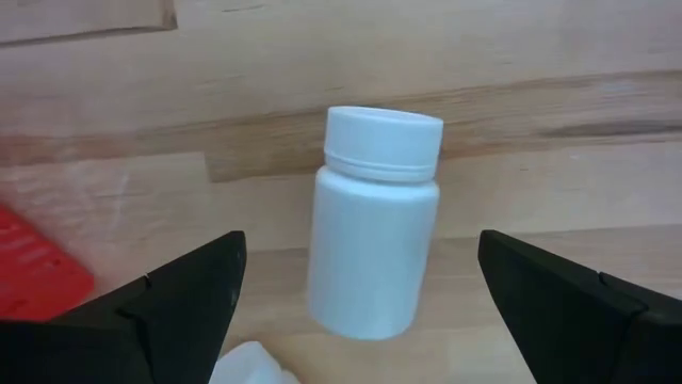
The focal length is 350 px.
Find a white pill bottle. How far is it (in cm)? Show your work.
Position in the image: (375, 251)
Endpoints: (312, 217), (433, 230)
Apparent size = √((433 − 312)² + (230 − 217)²) = 122 px
Real size ≈ 3.8 cm
Distance = focal length × real size ÷ apparent size = 350 × 3.8 ÷ 122 = 10.9 cm
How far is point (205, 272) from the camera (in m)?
0.080
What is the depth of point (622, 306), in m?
0.061
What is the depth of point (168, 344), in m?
0.066
